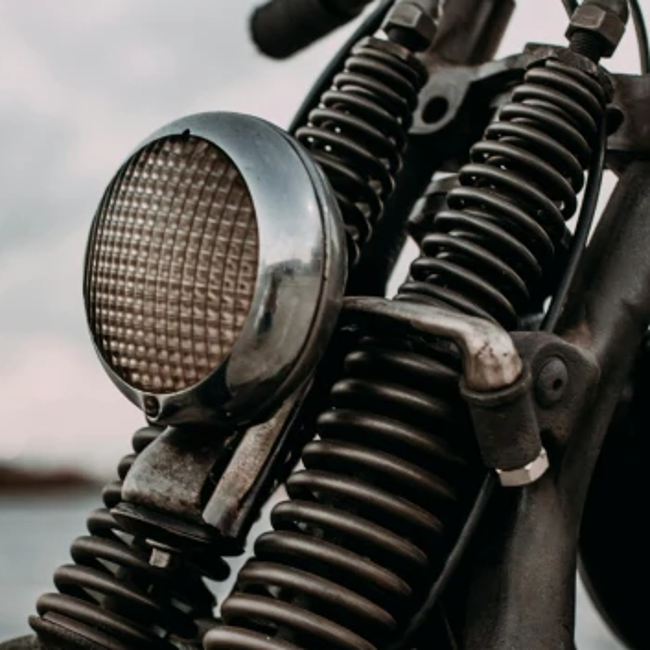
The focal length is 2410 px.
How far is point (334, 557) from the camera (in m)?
1.095
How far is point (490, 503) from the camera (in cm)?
113.0
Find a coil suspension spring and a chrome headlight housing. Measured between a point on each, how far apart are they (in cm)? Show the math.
Coil suspension spring: at (411, 415), depth ≈ 111.7 cm
Chrome headlight housing: at (214, 271), depth ≈ 107.9 cm
Offset across the image ≈ 11.1 cm
Depth offset = 111.7 - 107.9 = 3.8 cm
Distance = √(offset across the image² + depth offset²) = √(11.1² + 3.8²) = 11.7 cm
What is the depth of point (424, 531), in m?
1.111
